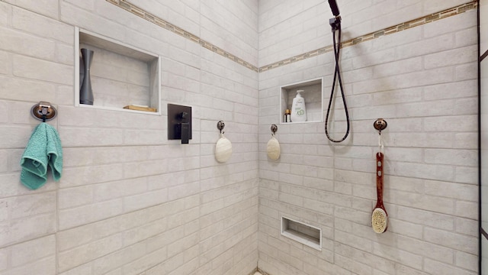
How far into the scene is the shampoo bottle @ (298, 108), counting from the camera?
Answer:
146.2 centimetres
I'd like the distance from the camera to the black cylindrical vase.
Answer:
88.8 centimetres
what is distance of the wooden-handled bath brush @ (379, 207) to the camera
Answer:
111.7 centimetres
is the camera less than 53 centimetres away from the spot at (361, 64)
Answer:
no
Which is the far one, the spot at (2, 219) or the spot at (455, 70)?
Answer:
the spot at (455, 70)
